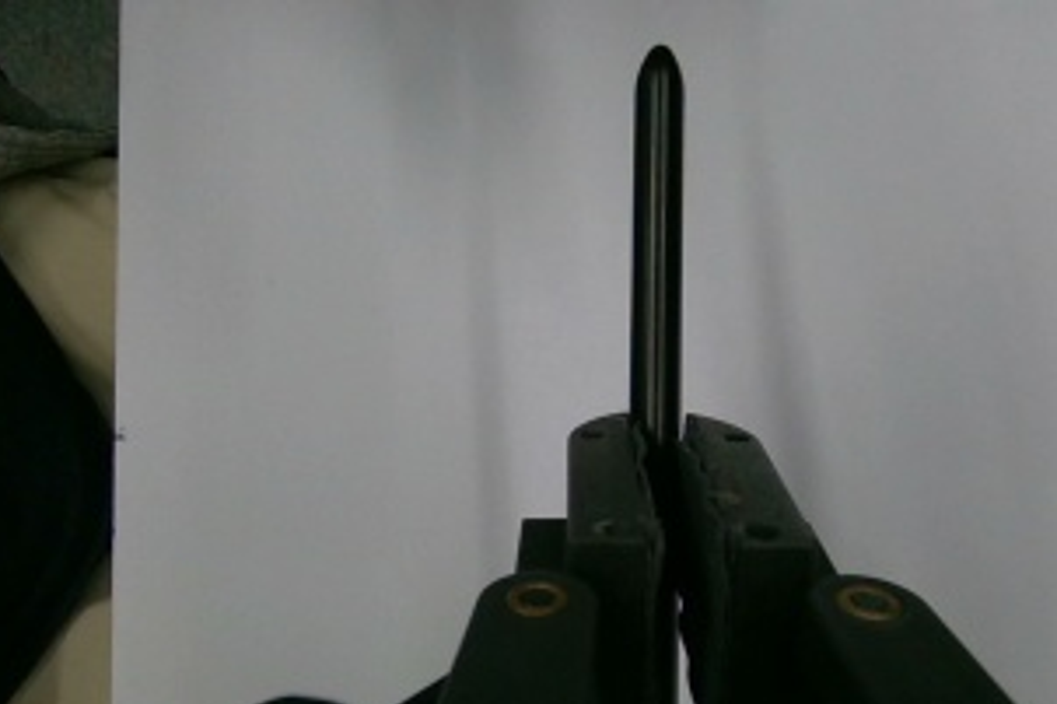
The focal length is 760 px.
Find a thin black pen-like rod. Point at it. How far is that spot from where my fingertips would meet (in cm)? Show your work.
Where the fingertips would meet: at (640, 464), depth ≈ 11.2 cm
Thin black pen-like rod: at (659, 82), depth ≈ 9.0 cm
Forward = object depth − fingertip depth = 9.0 − 11.2 = -2.2 cm
Right of the fingertips ≈ 0.1 cm
Down from the fingertips ≈ -4.6 cm
Total distance = √(forward² + right² + down²) = √((-2.2)² + 0.1² + (-4.6)²) = 5.1 cm
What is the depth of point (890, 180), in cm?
21.4
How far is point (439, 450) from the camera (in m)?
0.203
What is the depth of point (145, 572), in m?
0.200
